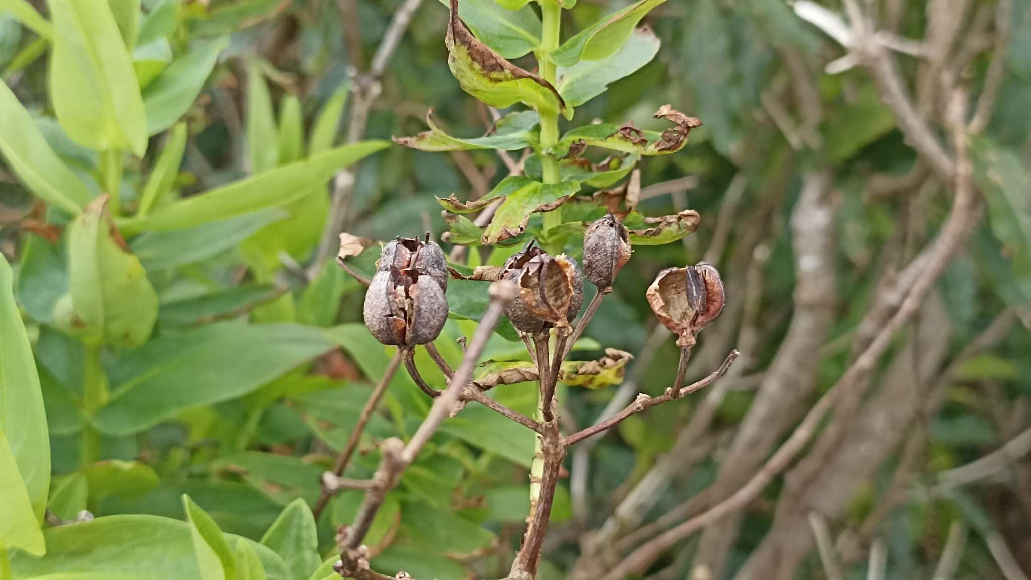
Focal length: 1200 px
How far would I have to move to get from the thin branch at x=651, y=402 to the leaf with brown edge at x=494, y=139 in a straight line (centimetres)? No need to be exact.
approximately 5 centimetres
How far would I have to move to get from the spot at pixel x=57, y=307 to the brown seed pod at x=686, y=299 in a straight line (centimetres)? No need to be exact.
approximately 15 centimetres
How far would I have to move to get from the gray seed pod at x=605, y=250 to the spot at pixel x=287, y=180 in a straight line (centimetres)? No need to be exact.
approximately 12 centimetres
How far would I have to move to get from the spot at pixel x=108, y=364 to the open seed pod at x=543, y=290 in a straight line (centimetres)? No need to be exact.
approximately 16 centimetres
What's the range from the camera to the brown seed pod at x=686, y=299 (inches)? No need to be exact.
approximately 7 inches
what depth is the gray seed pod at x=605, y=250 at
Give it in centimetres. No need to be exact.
approximately 18 centimetres
